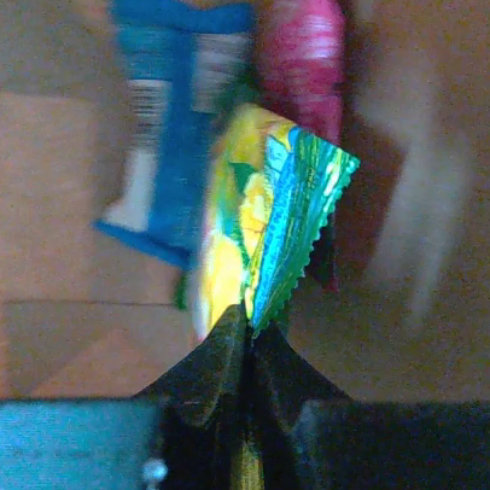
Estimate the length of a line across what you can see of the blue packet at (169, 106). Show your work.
Physical size ≈ 10.7 cm
Endpoints: (150, 254), (184, 2)
Size in pixels = √((184 - 150)² + (254 - 2)²) = 254 px
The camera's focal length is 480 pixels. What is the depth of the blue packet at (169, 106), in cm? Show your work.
Depth = focal length · physical size / size in pixels = 480 · 10.7 / 254 = 20.2 cm
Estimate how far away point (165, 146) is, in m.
0.204
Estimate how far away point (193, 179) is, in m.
0.203
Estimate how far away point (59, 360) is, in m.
0.245
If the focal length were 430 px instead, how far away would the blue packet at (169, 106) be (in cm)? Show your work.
Depth = focal length · physical size / size in pixels = 430 · 10.7 / 254 = 18.1 cm
